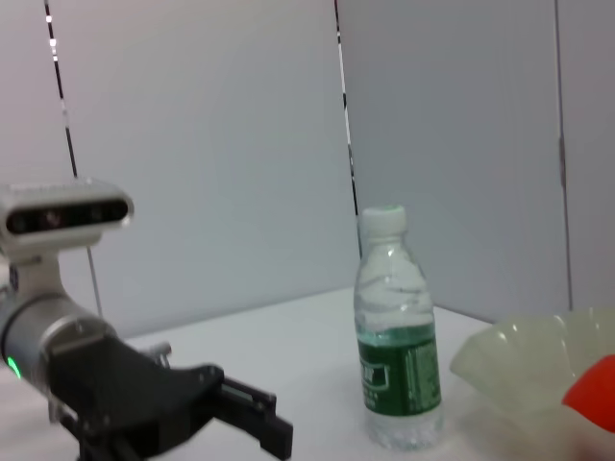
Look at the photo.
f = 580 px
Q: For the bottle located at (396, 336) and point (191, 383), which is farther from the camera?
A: bottle located at (396, 336)
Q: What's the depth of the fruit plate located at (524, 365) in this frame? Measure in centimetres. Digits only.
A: 49.7
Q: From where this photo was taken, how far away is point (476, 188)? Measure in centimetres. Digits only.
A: 67.8
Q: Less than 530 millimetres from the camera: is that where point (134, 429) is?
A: Yep.
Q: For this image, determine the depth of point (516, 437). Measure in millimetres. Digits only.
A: 438
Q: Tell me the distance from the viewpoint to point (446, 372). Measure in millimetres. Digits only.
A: 571
